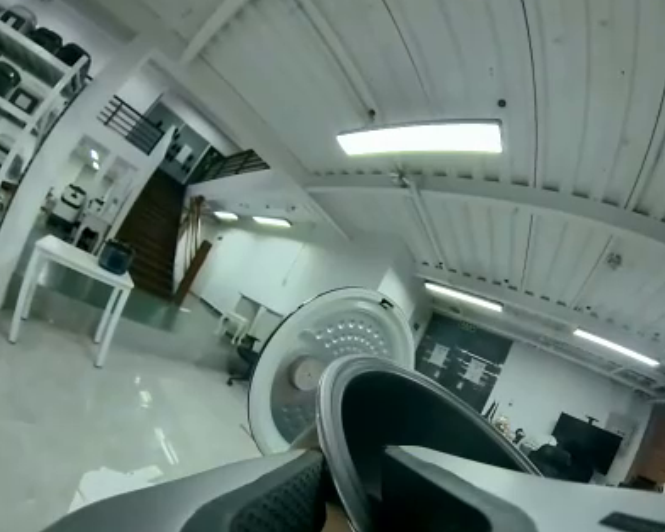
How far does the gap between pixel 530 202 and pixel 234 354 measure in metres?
3.649

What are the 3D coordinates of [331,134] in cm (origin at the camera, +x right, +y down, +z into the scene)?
(-2.2, -137.5, 263.5)

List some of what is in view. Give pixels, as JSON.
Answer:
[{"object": "lid", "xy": [326, 361]}]

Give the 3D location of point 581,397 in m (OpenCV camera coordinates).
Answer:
(4.281, 2.036, 2.844)

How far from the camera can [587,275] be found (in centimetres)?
205.8

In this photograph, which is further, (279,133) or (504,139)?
(279,133)

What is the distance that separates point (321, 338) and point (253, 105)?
318.5 centimetres

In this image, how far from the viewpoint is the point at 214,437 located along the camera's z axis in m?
1.624

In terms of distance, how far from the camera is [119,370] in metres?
1.821

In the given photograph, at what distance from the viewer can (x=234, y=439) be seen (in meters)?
1.730

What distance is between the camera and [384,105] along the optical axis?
1.975m

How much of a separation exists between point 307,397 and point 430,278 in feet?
13.384

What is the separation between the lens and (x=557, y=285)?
254.7 centimetres

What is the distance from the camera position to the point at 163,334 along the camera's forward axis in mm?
2634

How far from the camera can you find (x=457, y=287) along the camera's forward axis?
12.201ft

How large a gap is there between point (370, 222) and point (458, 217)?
146.7 centimetres

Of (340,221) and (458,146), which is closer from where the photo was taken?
(458,146)

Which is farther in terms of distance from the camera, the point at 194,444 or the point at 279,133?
the point at 279,133
